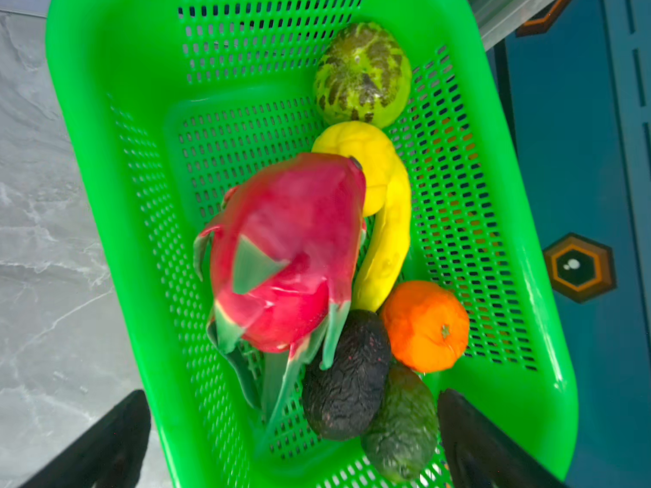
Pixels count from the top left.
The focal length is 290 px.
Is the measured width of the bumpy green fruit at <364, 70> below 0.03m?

No.

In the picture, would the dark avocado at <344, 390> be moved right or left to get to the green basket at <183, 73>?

left

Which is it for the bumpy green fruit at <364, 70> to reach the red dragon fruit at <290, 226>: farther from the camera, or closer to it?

closer

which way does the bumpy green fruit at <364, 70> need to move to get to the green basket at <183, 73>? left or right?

left

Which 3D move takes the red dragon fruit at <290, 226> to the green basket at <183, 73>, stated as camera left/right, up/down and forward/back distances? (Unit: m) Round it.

0.08 to the left; 0.10 up; 0.06 forward

